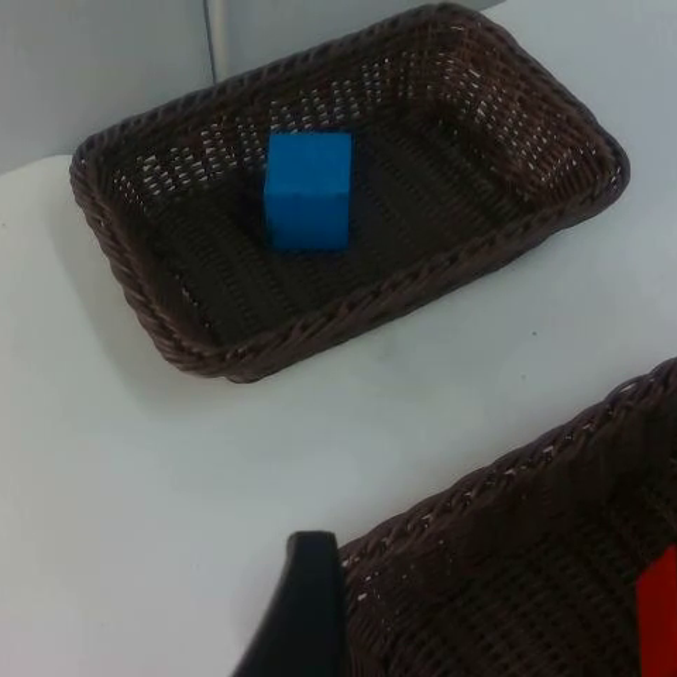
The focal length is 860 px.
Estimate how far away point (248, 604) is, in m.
0.443
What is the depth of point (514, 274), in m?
0.542
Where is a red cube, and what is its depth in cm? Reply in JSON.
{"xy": [670, 626], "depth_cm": 36.2}
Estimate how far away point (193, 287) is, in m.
0.528
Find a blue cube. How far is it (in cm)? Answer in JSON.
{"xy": [308, 191], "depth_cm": 49.3}
